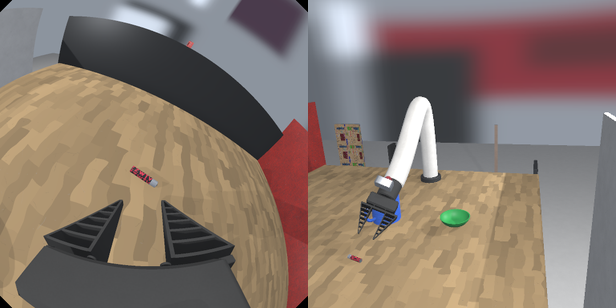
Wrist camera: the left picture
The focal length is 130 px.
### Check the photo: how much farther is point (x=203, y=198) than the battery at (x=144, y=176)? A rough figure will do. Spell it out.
three centimetres

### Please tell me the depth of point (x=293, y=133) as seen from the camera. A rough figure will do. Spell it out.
thirty-seven centimetres

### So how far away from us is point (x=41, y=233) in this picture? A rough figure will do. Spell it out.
eight centimetres

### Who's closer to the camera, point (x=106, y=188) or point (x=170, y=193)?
point (x=106, y=188)

